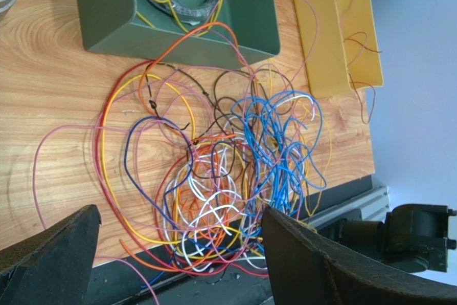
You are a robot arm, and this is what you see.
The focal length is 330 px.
- how far the green tray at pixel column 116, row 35 from gripper fingers
I need it in cm.
- 14.7 centimeters
